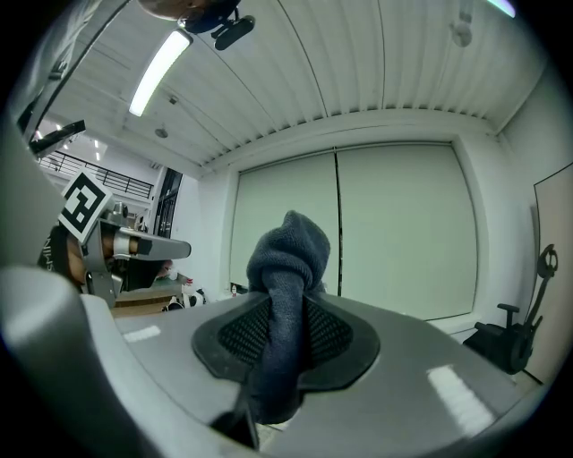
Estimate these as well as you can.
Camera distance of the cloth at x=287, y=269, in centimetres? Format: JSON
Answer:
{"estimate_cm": 9.5}
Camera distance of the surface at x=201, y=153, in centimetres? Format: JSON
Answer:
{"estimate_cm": 206.4}
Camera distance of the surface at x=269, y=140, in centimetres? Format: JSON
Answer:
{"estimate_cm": 174.0}
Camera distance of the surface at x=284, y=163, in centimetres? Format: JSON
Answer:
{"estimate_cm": 190.4}
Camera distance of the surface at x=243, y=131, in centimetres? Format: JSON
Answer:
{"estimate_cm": 167.3}
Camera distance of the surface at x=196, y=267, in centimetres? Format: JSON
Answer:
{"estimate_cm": 213.5}
